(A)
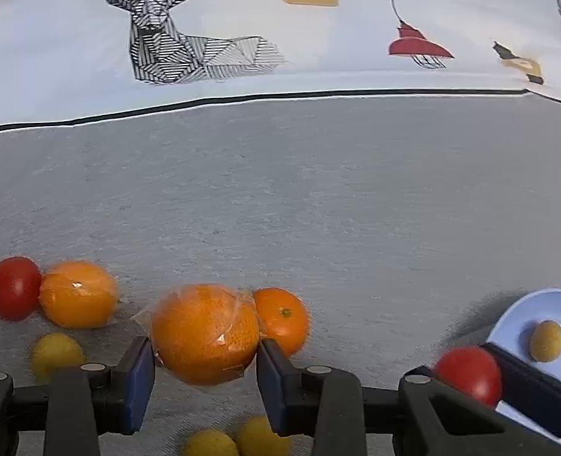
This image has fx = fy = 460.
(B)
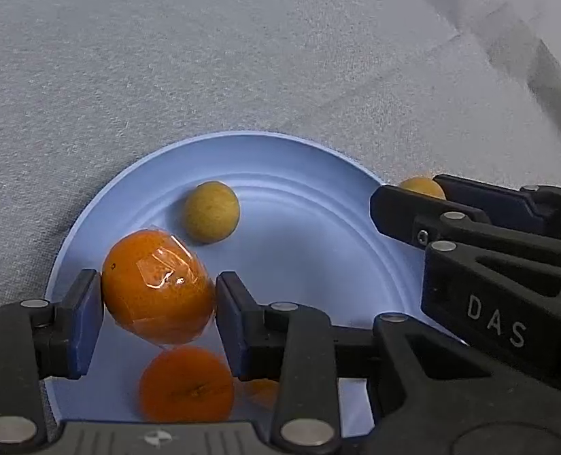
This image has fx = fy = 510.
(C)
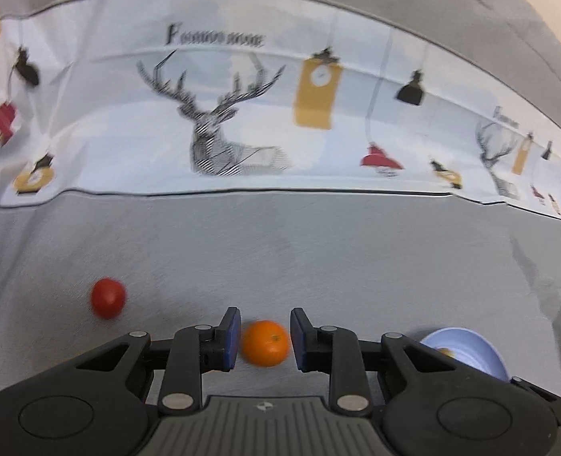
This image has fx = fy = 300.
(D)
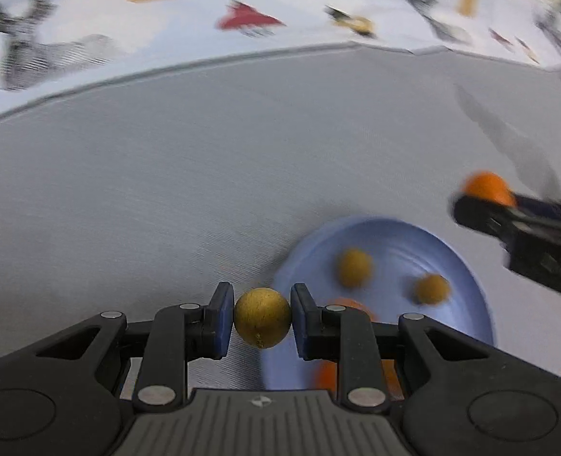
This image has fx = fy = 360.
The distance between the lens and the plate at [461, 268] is 27.8 centimetres.
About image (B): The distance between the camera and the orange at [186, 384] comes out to 18.8 centimetres.
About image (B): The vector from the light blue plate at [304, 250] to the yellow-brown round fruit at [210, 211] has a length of 5.7 centimetres.
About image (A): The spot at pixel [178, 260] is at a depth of 25.6 centimetres.
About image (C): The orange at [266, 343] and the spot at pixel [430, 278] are 22.9 centimetres apart.
